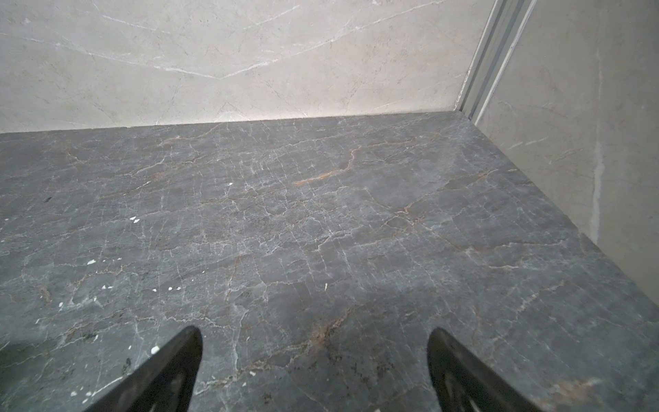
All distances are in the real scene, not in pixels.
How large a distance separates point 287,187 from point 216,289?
0.440ft

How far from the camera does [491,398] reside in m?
0.062

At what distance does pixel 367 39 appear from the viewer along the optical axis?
367 millimetres

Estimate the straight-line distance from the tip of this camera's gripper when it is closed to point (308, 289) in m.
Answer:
0.105

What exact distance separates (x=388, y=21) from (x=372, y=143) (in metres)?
0.182

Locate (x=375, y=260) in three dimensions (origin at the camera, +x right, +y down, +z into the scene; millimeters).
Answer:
(56, 47, 215)

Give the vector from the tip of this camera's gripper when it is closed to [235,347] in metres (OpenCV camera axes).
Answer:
(-0.058, 0.047, 0.077)

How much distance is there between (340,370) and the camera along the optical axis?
159 millimetres

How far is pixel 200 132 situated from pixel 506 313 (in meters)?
0.439

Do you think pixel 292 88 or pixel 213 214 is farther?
pixel 292 88

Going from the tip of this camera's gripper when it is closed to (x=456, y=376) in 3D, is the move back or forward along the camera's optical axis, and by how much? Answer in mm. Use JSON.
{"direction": "back", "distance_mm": 18}

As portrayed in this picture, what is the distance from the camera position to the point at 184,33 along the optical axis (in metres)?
0.352

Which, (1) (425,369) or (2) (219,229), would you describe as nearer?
(1) (425,369)

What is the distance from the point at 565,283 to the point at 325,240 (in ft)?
0.679

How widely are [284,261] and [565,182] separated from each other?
0.366 metres

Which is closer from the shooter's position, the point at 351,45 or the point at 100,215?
the point at 100,215

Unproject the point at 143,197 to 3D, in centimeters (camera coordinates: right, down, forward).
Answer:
(-21.0, -1.1, 28.4)

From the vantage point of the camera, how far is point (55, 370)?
16.4cm

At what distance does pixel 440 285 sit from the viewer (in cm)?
19.7

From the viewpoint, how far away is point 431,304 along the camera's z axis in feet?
0.614

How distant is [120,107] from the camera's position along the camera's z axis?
41.5 cm

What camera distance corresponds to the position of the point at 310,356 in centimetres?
16.5

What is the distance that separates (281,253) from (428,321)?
0.135 metres

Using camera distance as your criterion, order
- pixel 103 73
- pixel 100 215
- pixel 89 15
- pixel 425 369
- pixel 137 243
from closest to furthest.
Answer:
pixel 425 369, pixel 137 243, pixel 100 215, pixel 89 15, pixel 103 73

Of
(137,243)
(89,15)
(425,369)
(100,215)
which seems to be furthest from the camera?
(89,15)

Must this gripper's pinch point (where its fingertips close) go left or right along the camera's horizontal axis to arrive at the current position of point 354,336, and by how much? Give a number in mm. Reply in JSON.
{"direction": "right", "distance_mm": 30}

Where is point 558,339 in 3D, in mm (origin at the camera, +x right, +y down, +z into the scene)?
(178, 90, 168)
